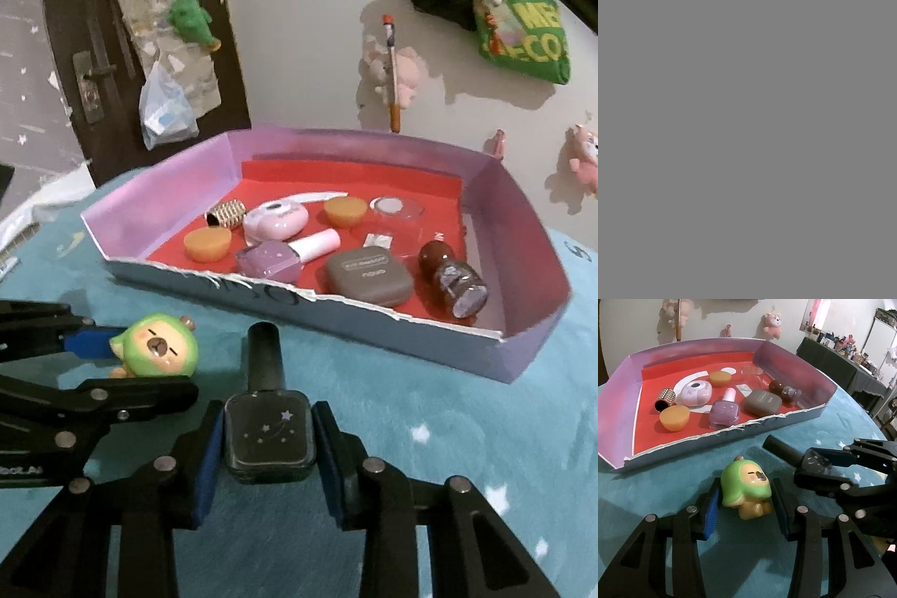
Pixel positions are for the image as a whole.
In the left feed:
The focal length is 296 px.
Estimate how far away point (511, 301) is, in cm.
14.2
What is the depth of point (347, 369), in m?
0.147
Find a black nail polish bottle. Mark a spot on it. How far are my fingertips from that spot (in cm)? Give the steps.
Where the fingertips would meet: pixel (270, 415), depth ~ 12.9 cm
Black nail polish bottle: pixel (268, 434), depth ~ 10.1 cm
Ahead = object depth - fingertip depth = 10.1 - 12.9 = -2.8 cm
Right of the fingertips ~ -0.1 cm
Down from the fingertips ~ -0.1 cm
Distance = sqrt(ahead**2 + right**2 + down**2) = sqrt((-2.8)**2 + (-0.1)**2 + (-0.1)**2) = 2.8 cm
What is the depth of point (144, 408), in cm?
10.8
